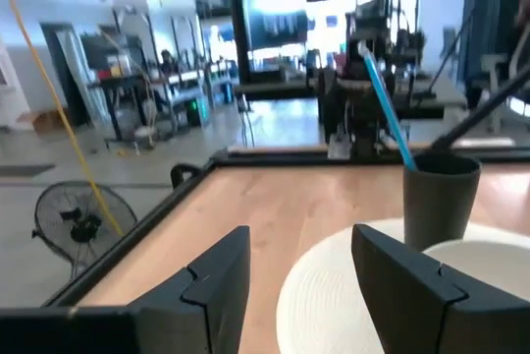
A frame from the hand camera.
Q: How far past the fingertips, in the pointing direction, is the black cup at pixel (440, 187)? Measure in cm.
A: 20.4
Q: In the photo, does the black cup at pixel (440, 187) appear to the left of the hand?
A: nope
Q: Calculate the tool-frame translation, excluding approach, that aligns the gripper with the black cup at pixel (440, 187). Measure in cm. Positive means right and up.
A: (16.2, -6.1)
